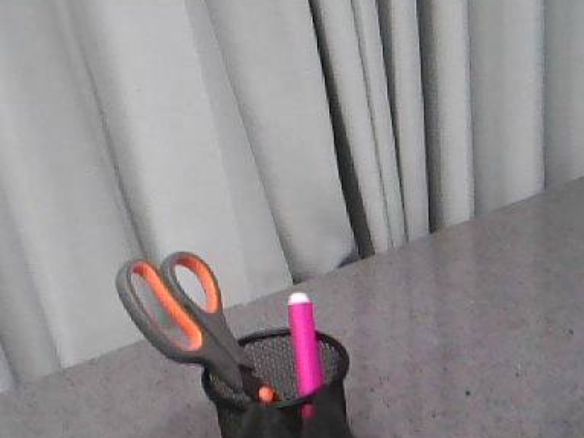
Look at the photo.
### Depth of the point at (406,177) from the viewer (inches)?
33.4 inches

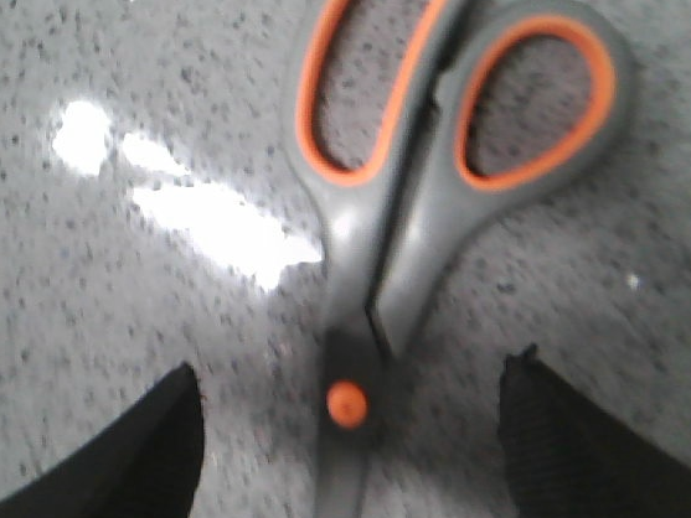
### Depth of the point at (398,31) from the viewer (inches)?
6.1 inches

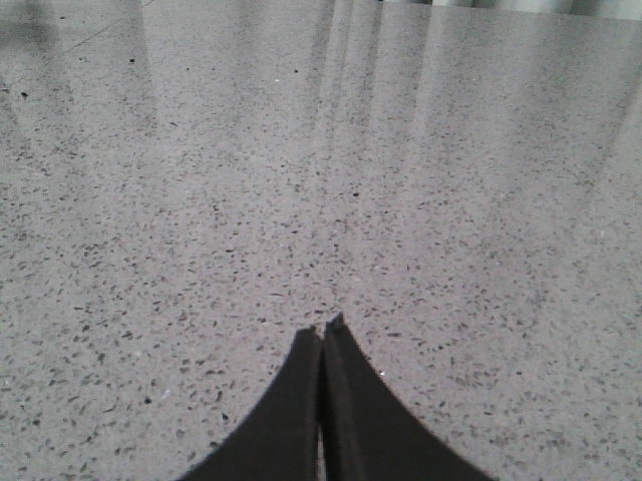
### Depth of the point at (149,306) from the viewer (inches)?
7.1 inches

